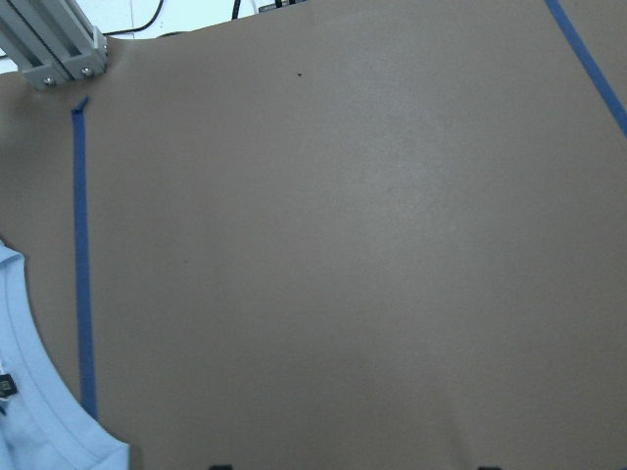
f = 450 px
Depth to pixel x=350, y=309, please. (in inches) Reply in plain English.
Looking through the camera, pixel x=350, y=309 is about 11.4 inches away.

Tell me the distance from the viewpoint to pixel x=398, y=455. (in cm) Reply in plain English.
The distance between the lens and pixel x=398, y=455 is 25.4 centimeters.

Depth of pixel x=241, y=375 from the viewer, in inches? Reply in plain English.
Measured from the camera, pixel x=241, y=375 is 11.1 inches away.

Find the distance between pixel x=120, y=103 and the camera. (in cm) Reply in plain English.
Pixel x=120, y=103 sits 37.6 centimeters from the camera.

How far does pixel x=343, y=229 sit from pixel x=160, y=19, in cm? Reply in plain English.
Pixel x=343, y=229 lies at a distance from pixel x=160, y=19 of about 42.1 centimeters.

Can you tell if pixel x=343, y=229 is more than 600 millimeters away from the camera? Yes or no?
no

